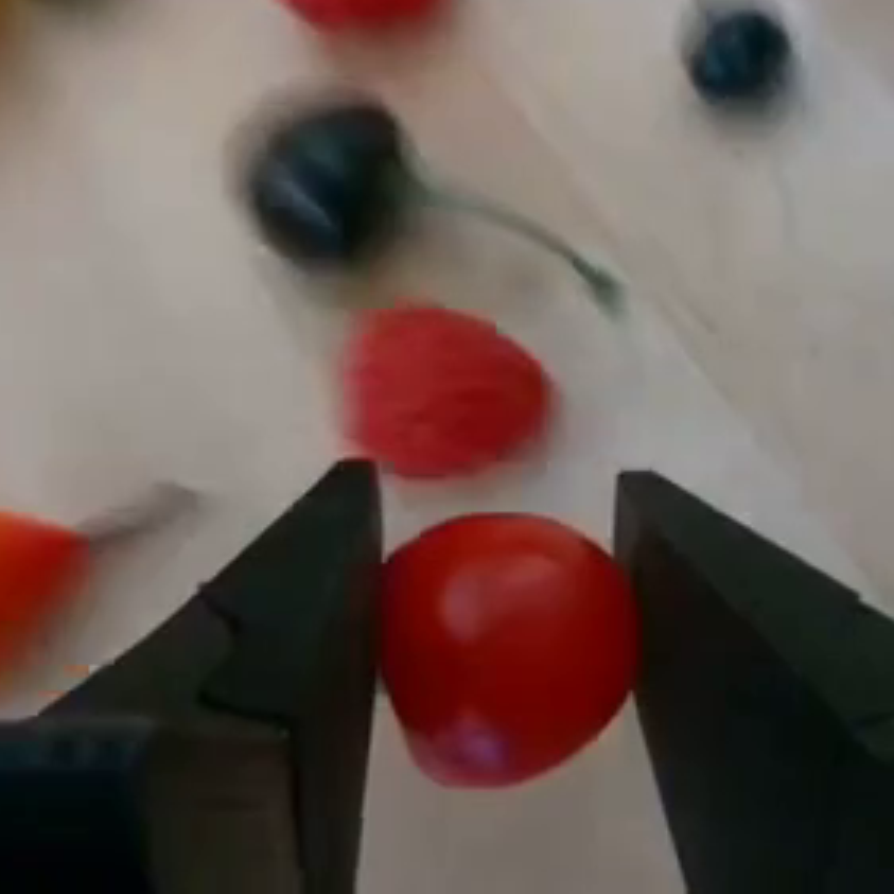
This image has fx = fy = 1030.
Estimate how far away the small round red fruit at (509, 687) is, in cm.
8.7
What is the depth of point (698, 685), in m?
0.079
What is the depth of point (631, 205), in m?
0.142
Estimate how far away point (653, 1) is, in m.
0.150
